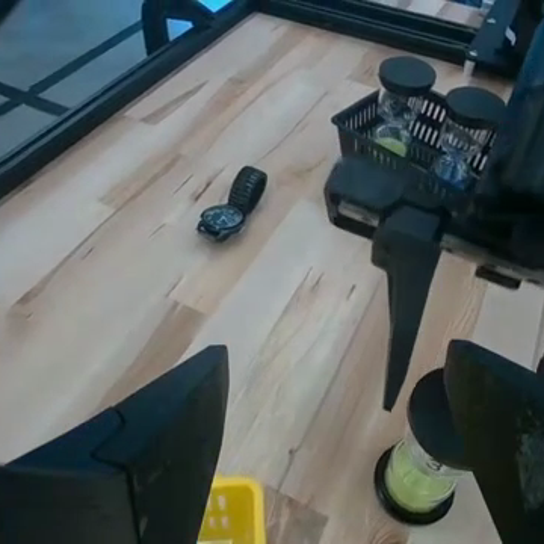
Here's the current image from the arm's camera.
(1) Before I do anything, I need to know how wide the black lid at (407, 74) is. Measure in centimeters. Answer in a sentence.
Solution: The black lid at (407, 74) is approximately 4.5 cm in width.
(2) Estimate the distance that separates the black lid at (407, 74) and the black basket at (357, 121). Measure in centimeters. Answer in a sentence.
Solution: Between the black lid at (407, 74) and the black basket at (357, 121), the distance is 6.7 cm.
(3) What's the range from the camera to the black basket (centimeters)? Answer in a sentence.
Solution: In this image, the depth of the black basket is roughly 44.5 cm.
